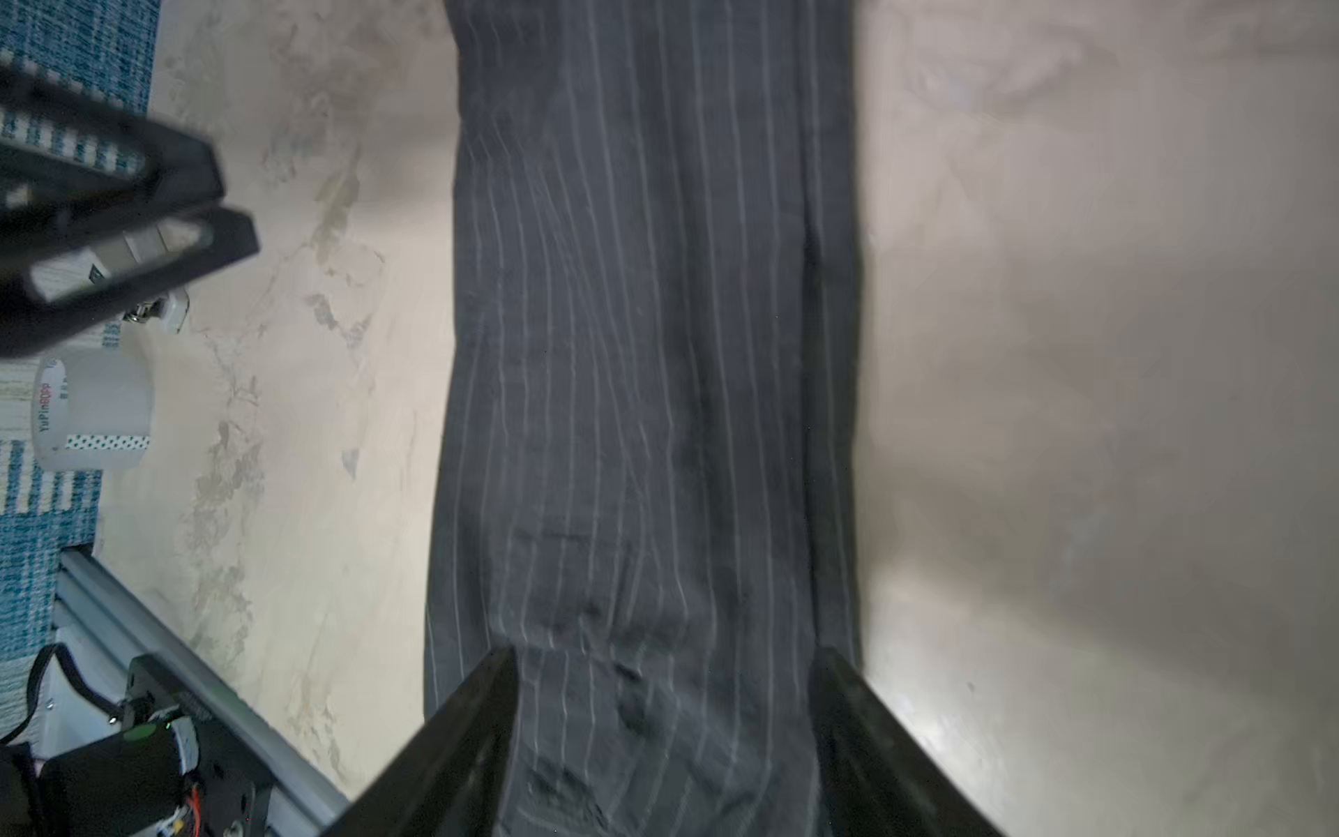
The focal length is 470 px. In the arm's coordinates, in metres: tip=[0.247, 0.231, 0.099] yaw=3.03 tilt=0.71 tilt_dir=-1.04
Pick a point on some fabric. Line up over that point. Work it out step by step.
Fabric: at (644, 547)
Where the gripper would land: (761, 583)
Error right in the image ≈ -0.045 m
Error up in the image ≈ 0.009 m
Image right, in the arm's axes = (cos(yaw), sin(yaw)) = (cos(3.03), sin(3.03)) = (-0.994, 0.111)
Image up, in the arm's axes = (-sin(yaw), cos(yaw)) = (-0.111, -0.994)
Move = error right × image right + error up × image up = -0.045 × (-0.994, 0.111) + 0.009 × (-0.111, -0.994) = (0.044, -0.014) m
Goal = tip + move = (0.247, 0.231) + (0.044, -0.014) = (0.291, 0.217) m
Distance to move = √(0.044² + (-0.014)²) = 0.046 m
Lined up to begin with (within 0.02 m)? 0.046 ≥ 0.02, so no
